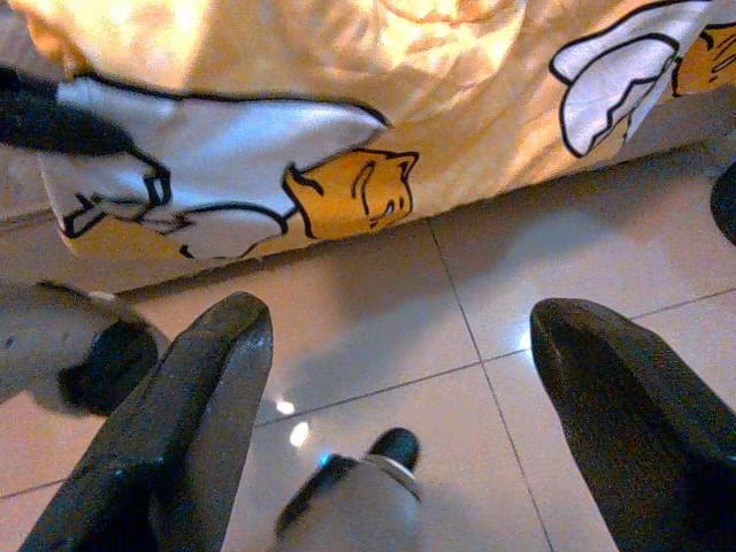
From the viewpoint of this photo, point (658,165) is 0.860 meters away.
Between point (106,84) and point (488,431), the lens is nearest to point (106,84).
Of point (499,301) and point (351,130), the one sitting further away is point (499,301).
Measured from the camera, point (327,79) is 0.338 meters away.
